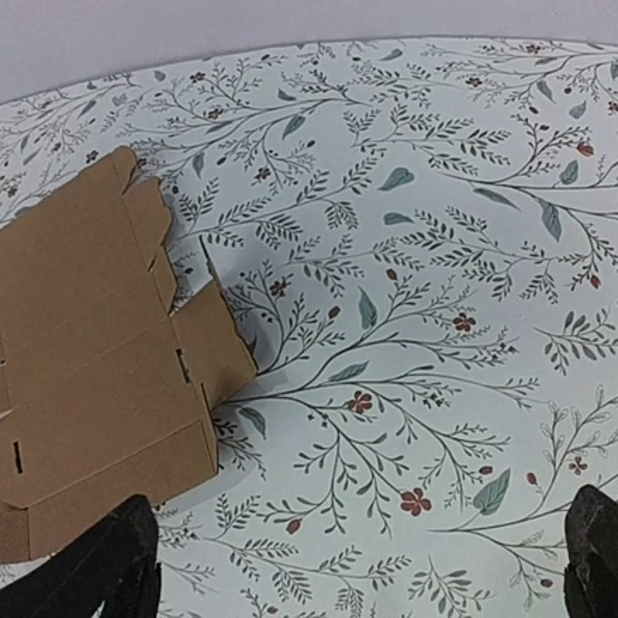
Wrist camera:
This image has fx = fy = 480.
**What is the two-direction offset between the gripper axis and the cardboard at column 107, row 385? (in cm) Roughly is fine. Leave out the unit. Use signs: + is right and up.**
(-19, -13)

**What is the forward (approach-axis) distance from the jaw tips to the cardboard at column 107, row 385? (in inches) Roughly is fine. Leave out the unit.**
8

